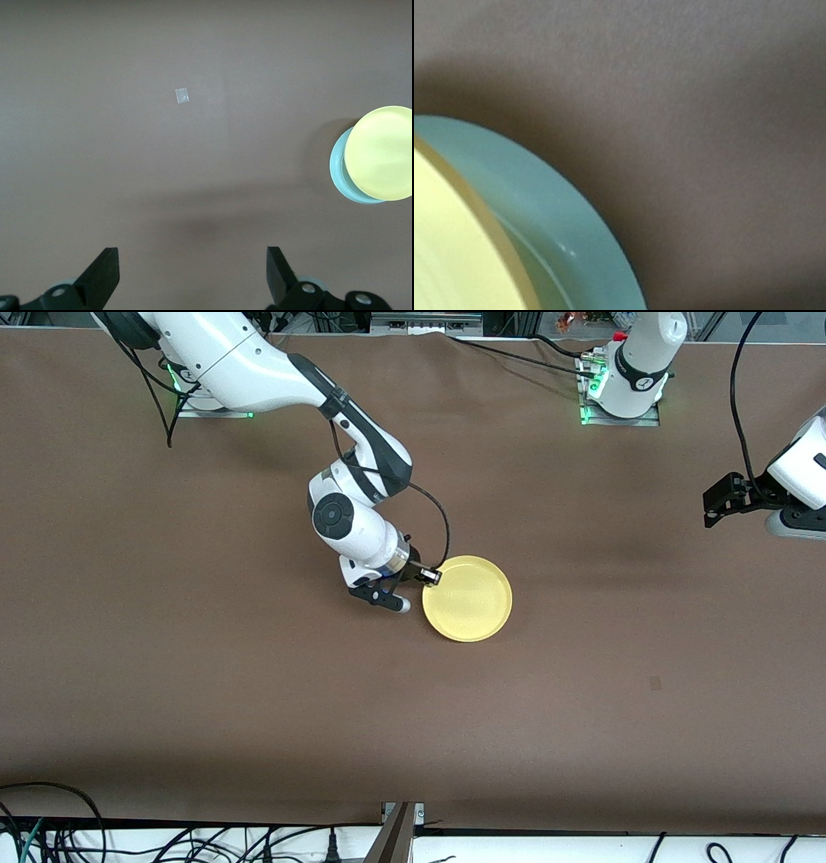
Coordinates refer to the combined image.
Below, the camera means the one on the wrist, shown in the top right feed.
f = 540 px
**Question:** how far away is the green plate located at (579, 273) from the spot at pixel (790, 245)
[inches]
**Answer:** Around 2.9 inches.

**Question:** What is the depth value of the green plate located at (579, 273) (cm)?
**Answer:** The green plate located at (579, 273) sits about 19.1 centimetres away.

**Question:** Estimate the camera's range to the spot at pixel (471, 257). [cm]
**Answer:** I'd estimate 15.6 centimetres.

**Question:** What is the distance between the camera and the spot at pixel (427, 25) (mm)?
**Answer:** Looks like 195 millimetres.

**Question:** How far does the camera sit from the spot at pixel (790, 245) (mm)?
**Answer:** 168 millimetres.

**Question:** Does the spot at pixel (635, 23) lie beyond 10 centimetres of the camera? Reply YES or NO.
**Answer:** YES

